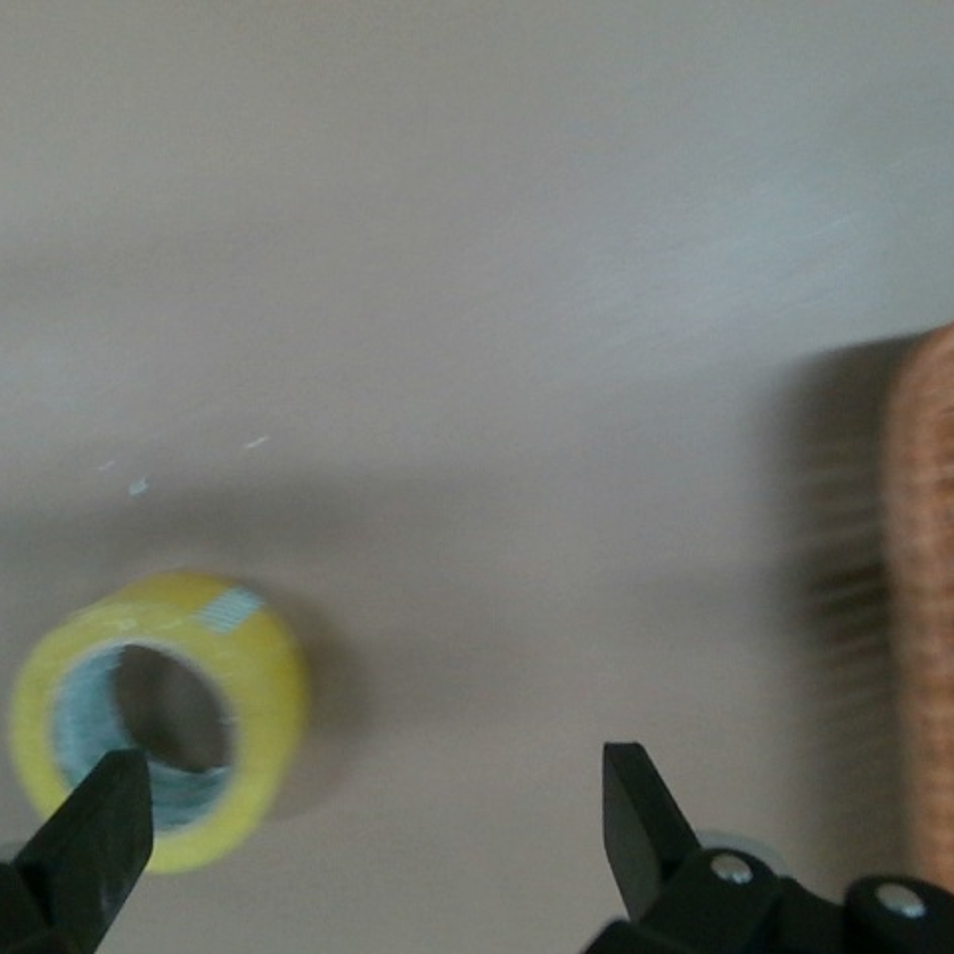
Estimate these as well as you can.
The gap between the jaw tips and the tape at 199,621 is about 128 mm.
